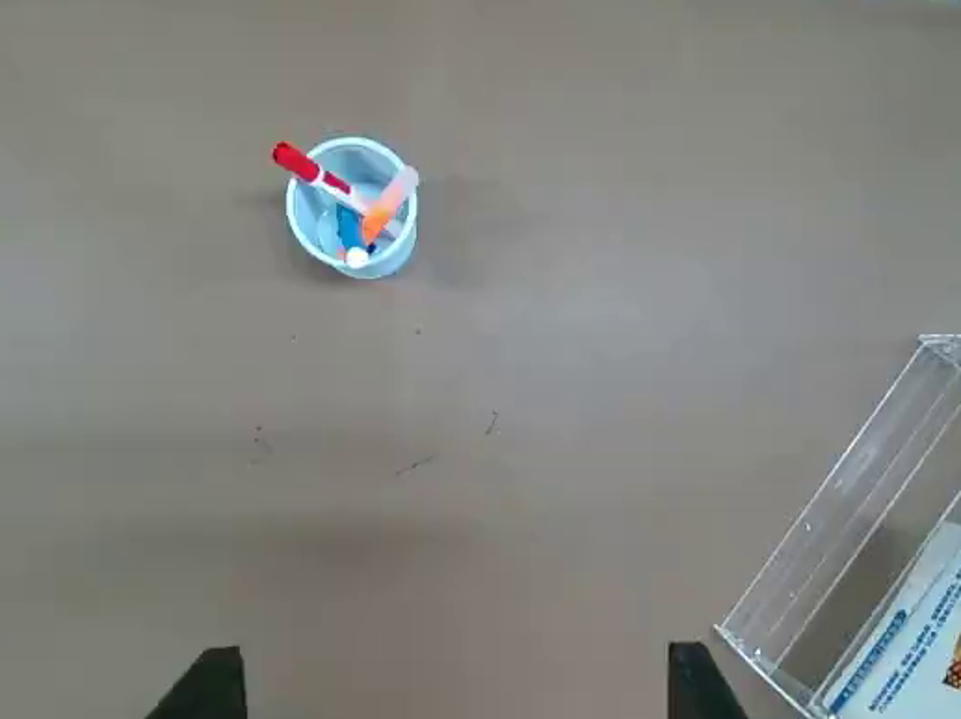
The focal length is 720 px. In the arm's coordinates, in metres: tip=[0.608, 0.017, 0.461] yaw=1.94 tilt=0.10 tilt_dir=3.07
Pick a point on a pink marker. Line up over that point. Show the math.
Pink marker: at (287, 156)
Spot straight below the gripper: (472, 447)
Error right in the image ≈ -0.119 m
Error up in the image ≈ 0.205 m
Image right, in the arm's axes = (cos(yaw), sin(yaw)) = (cos(1.94), sin(1.94)) = (-0.361, 0.933)
Image up, in the arm's axes = (-sin(yaw), cos(yaw)) = (-0.933, -0.361)
Move = error right × image right + error up × image up = -0.119 × (-0.361, 0.933) + 0.205 × (-0.933, -0.361) = (-0.148, -0.185) m
Target = tip + move = (0.608, 0.017) + (-0.148, -0.185) = (0.460, -0.168) m
Distance to move = √((-0.148)² + (-0.185)²) = 0.237 m
Lined up before moving (within 0.02 m)? 0.237 ≥ 0.02, so no
